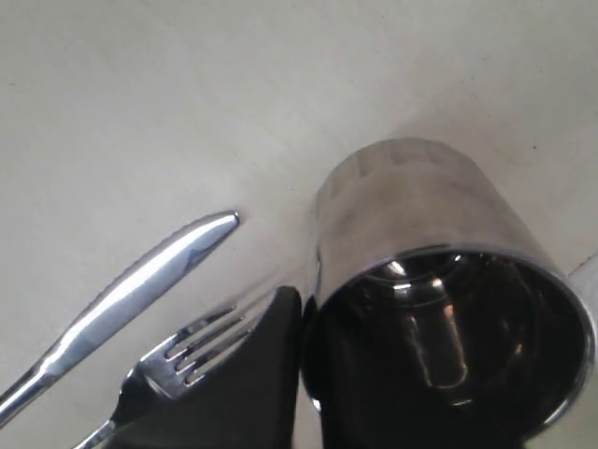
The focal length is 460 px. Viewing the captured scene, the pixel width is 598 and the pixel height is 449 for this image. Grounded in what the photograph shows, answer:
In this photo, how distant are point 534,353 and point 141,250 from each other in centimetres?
14.9

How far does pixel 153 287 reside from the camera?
196 mm

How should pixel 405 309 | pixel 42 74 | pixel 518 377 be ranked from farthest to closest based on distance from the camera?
1. pixel 42 74
2. pixel 405 309
3. pixel 518 377

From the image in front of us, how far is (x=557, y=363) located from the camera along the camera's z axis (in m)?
0.116

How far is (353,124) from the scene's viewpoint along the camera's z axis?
7.67 inches

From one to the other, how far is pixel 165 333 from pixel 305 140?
0.101m

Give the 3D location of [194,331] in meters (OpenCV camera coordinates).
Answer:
(-0.044, 0.053, 0.196)

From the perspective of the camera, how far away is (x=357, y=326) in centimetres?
9.5

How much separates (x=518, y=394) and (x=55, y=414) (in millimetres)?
181

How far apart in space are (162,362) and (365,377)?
0.144 m

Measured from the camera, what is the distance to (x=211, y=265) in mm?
196

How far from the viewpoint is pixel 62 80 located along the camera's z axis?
19.2 cm

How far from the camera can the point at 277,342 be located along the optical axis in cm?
8.6

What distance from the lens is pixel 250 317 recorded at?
0.197 metres

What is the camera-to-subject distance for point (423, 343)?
0.477 feet

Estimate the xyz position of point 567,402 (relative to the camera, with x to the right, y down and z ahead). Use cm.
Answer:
(6.5, 4.7, 11.1)

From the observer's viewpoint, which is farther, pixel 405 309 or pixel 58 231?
pixel 58 231

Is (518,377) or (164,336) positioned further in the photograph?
(164,336)

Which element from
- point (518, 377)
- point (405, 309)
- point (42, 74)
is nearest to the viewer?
point (518, 377)

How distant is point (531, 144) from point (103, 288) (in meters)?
0.191

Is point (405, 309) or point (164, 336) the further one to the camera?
point (164, 336)

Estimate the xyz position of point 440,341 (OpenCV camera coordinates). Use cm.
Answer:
(4.4, 4.2, 14.4)
